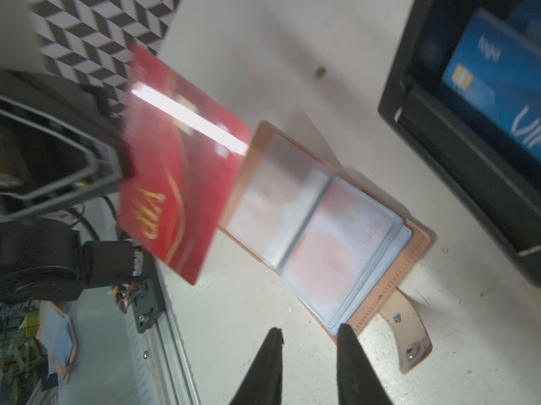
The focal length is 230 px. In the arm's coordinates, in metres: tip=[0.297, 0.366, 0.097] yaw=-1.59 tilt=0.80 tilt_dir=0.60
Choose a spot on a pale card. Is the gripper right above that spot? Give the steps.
Pale card: pixel (326, 266)
Where the gripper would land: (349, 302)
Offset right in the picture ≈ -0.016 m
Offset up in the picture ≈ 0.023 m
Picture right, in the arm's axes = (cos(yaw), sin(yaw)) = (cos(-1.59), sin(-1.59)) = (-0.019, -1.000)
Picture up, in the arm's axes = (-sin(yaw), cos(yaw)) = (1.000, -0.019)
Move = offset right · picture right + offset up · picture up = -0.016 · (-0.019, -1.000) + 0.023 · (1.000, -0.019) = (0.023, 0.016) m
Goal = tip + move = (0.297, 0.366) + (0.023, 0.016) = (0.320, 0.382) m
Length of the move = √(0.023² + 0.016²) = 0.028 m
Lined up (within 0.02 m)? 0.028 ≥ 0.02, so no
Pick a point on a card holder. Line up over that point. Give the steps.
Card holder: pixel (419, 245)
Where the gripper would land: (349, 302)
Offset right in the picture ≈ 0.046 m
Offset up in the picture ≈ 0.038 m
Picture right, in the arm's axes = (cos(yaw), sin(yaw)) = (cos(-1.59), sin(-1.59)) = (-0.019, -1.000)
Picture up, in the arm's axes = (-sin(yaw), cos(yaw)) = (1.000, -0.019)
Move = offset right · picture right + offset up · picture up = 0.046 · (-0.019, -1.000) + 0.038 · (1.000, -0.019) = (0.037, -0.047) m
Goal = tip + move = (0.297, 0.366) + (0.037, -0.047) = (0.334, 0.319) m
Length of the move = √(0.037² + (-0.047)²) = 0.060 m
Lined up before the move (within 0.02 m)? 0.060 ≥ 0.02, so no
